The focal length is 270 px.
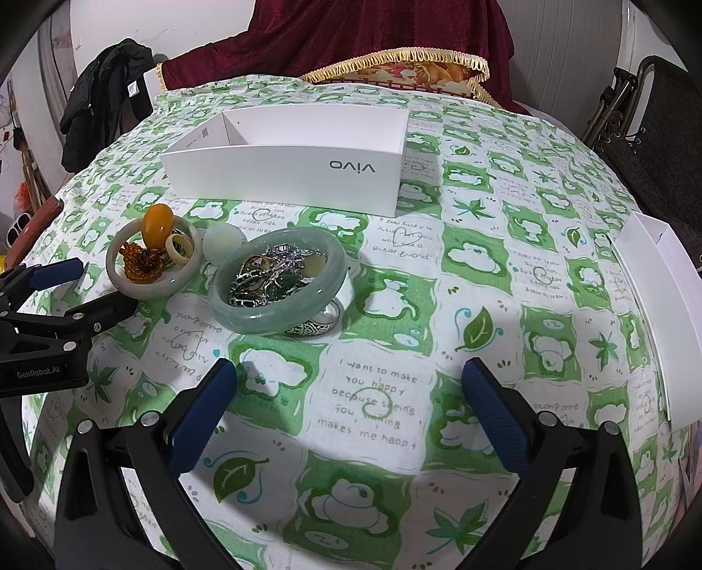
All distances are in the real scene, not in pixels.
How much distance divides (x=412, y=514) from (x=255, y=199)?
0.204 metres

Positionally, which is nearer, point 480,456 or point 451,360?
point 480,456

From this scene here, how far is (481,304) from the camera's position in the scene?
12.9 centimetres

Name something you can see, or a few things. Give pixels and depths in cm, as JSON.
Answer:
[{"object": "tablecloth", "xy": [483, 285], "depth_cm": 13.6}, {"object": "open white box", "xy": [285, 176], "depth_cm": 15.7}]

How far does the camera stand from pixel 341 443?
91 mm

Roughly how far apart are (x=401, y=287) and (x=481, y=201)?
0.107 m

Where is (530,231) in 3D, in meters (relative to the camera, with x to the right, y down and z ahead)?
(0.133, -0.041, 0.162)

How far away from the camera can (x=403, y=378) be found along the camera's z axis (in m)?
0.108

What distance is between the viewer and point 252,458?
0.283 ft

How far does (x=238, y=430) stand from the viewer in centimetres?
9.3

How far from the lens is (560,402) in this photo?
94mm

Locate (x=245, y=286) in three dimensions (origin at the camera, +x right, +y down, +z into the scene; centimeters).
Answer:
(-5.0, -0.1, 12.5)

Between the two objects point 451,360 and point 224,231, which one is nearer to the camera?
point 451,360

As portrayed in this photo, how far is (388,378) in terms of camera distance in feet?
0.355

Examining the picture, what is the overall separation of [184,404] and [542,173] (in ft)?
1.120

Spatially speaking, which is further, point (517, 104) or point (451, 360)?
point (517, 104)

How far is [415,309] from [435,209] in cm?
8.3

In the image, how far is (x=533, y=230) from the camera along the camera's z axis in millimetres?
162
